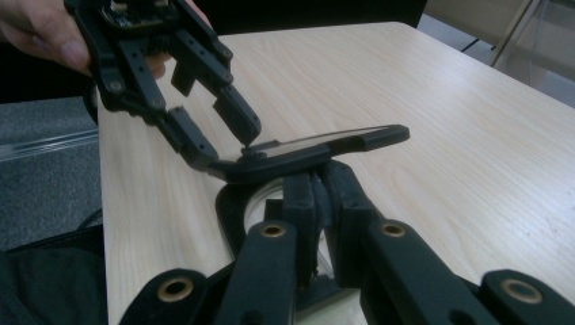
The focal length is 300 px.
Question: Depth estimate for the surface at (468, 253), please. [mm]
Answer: 230 mm

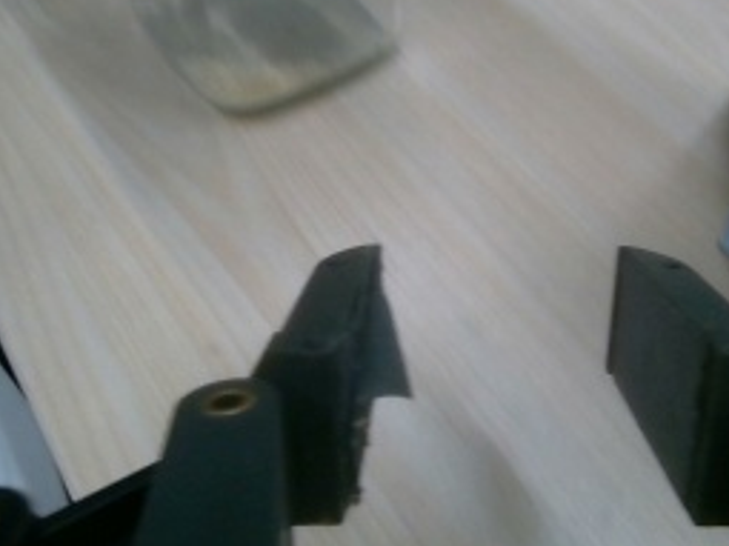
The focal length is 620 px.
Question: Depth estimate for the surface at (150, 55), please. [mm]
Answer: 210 mm

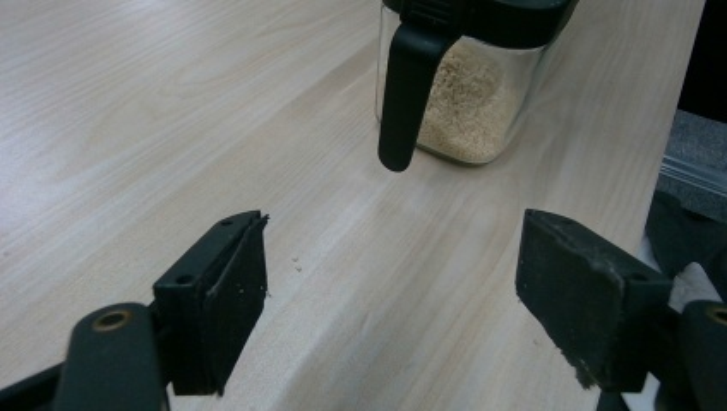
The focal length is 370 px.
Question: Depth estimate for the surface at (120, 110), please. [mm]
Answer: 211 mm

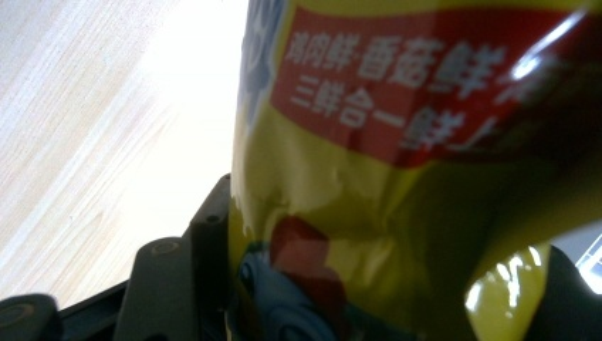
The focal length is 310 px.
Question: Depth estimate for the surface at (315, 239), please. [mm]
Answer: 62 mm

